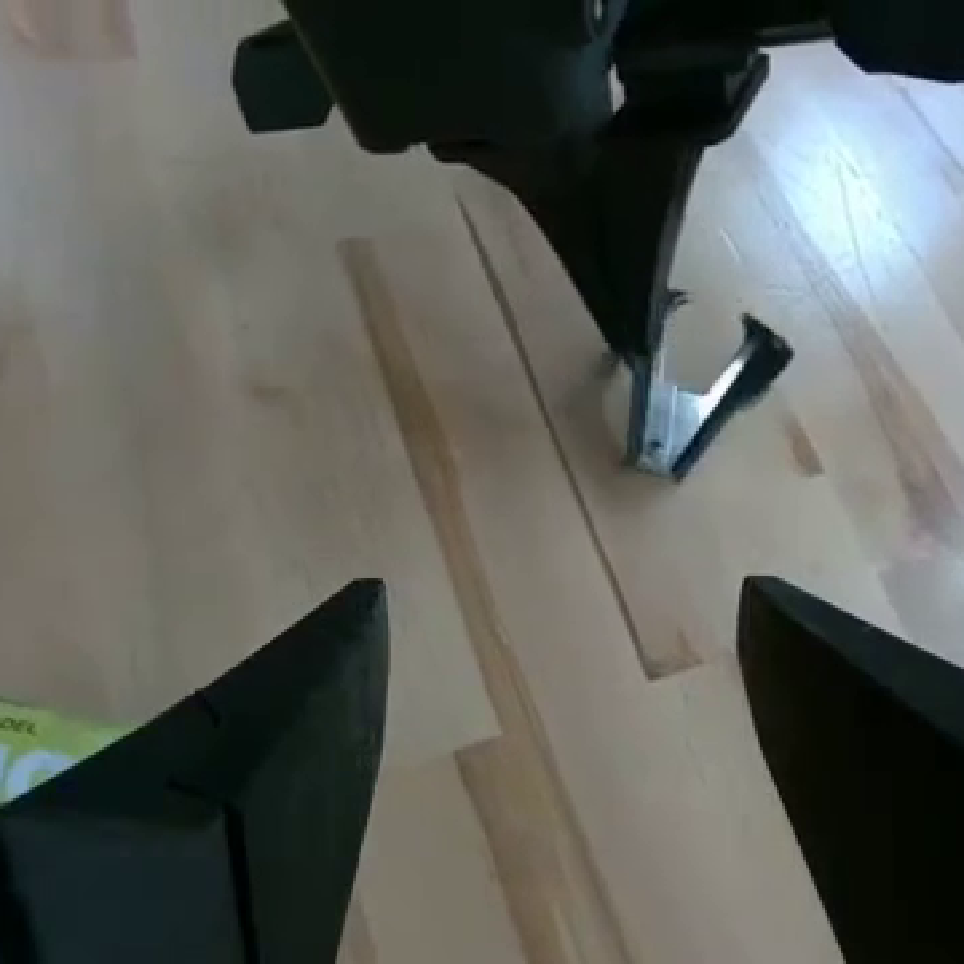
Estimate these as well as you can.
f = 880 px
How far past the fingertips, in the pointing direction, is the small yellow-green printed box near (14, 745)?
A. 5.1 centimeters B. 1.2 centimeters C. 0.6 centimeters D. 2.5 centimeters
A.
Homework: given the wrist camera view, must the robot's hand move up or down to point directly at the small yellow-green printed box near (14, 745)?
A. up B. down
B.
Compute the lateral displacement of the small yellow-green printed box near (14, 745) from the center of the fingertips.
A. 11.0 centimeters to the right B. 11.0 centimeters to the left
B.
